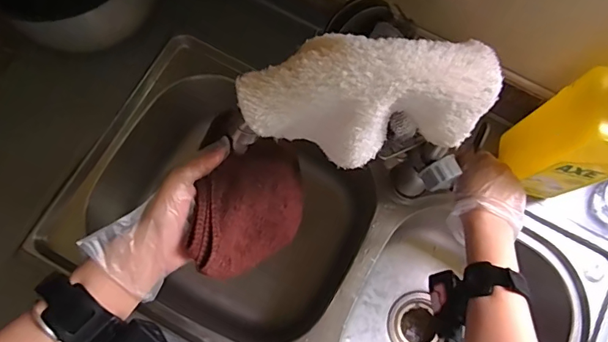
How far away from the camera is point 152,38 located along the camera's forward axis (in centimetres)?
66.7

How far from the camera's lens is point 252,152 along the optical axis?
447mm

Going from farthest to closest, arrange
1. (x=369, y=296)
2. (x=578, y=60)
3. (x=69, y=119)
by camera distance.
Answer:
1. (x=369, y=296)
2. (x=69, y=119)
3. (x=578, y=60)

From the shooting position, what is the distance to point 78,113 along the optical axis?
641 millimetres

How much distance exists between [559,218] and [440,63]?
0.442 metres

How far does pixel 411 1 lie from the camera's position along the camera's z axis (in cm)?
56.3

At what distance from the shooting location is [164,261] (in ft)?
1.294

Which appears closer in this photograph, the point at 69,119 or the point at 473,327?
the point at 473,327

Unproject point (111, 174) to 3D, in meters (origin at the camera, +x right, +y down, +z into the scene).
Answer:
(-0.277, 0.006, 0.657)

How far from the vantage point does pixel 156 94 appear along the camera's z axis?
67.6 cm

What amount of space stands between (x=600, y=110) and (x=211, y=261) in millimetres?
390

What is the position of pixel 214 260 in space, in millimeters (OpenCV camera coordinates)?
(-80, 80, 407)

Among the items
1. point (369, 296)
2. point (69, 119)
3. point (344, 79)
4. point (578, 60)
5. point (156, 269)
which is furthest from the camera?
point (369, 296)

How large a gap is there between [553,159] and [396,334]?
0.414m

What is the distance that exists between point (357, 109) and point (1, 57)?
608 millimetres

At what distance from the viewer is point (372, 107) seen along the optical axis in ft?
0.998

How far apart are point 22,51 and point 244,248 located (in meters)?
0.477

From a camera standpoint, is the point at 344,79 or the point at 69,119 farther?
the point at 69,119

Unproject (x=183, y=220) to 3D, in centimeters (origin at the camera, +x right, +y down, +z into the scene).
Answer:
(-10.6, 4.3, 40.2)

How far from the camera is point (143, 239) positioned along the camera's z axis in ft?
1.251

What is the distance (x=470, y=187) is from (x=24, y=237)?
0.566m

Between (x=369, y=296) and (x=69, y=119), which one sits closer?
(x=69, y=119)

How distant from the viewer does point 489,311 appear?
0.395 m
